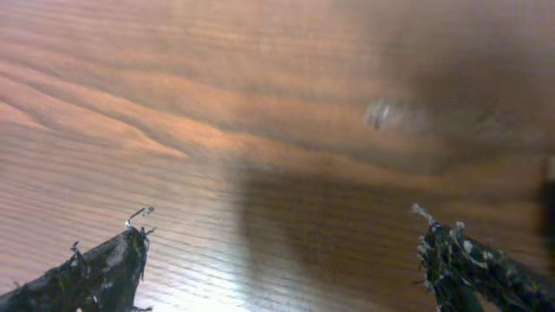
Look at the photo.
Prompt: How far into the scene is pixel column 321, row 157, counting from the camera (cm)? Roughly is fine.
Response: ~15 centimeters.

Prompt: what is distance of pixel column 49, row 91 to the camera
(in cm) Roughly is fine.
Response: ~19 centimeters.

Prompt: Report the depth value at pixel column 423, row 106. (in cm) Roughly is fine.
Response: ~15 centimeters.

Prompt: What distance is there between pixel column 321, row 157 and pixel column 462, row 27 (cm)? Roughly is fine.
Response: ~11 centimeters.

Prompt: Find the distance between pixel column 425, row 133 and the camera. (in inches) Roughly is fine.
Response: ~6 inches.

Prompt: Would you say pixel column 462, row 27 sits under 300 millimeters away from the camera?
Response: Yes.

